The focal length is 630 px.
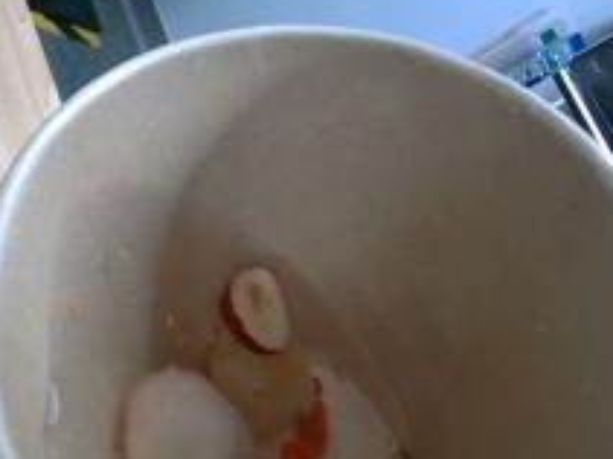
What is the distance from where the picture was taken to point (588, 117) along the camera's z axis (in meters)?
1.661

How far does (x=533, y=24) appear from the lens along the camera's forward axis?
135.6 centimetres

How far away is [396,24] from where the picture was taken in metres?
1.474

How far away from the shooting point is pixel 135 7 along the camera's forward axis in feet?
6.095

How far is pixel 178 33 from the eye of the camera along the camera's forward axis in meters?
1.787

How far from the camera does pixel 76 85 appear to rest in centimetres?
150.6

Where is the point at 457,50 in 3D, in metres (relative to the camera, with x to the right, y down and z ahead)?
(0.318, -0.381, 1.414)

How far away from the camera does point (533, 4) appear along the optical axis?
133.6 centimetres

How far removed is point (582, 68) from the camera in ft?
5.480

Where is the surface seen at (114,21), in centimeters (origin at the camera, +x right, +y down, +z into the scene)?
(-54.5, -58.8, 176.9)

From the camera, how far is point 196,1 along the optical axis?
5.757 feet

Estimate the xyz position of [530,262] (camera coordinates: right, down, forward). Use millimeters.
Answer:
(32, 5, 94)
